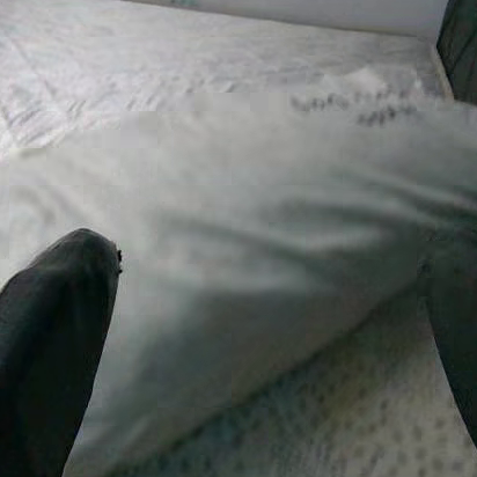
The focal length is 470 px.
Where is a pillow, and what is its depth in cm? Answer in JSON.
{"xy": [269, 217], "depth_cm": 35.8}
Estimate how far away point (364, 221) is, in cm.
39.0
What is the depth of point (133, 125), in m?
0.453
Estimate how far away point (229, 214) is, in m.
0.350
